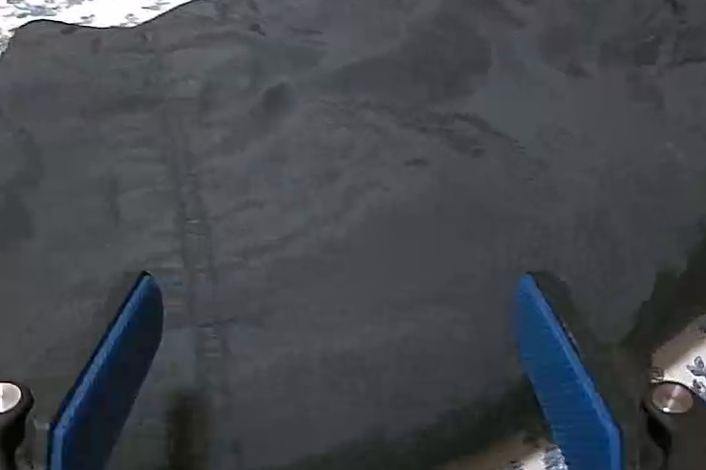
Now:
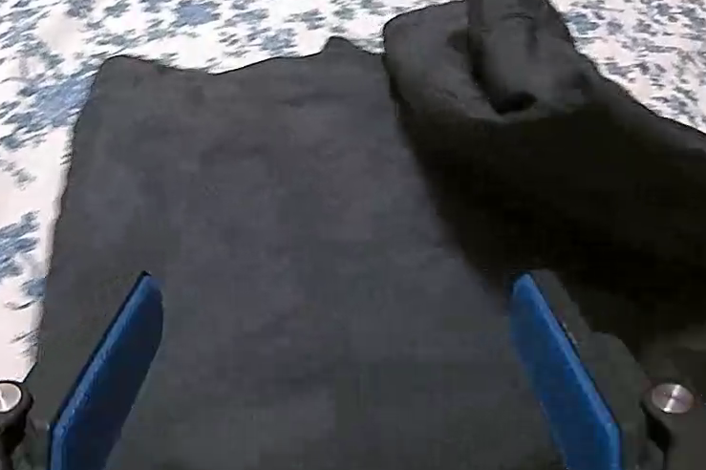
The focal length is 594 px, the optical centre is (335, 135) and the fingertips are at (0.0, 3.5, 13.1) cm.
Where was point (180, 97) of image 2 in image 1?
[88, 56]
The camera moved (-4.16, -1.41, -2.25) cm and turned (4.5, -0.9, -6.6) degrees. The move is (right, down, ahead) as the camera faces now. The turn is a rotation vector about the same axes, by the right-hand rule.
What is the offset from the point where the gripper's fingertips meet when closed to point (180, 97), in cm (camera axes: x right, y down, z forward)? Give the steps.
Same point in image 1: (88, 56)
Lens distortion: too large to triangulate
Depth ≈ 31.6 cm
Right of the camera ≈ -8.5 cm
Down from the camera ≈ -2.0 cm
From the fingertips = (right, down, depth) − fingertips = (-8.5, -2.0, 31.6) − (0.0, 3.5, 13.1) = (-8.5, -5.5, 18.5) cm
Between the fingers? no
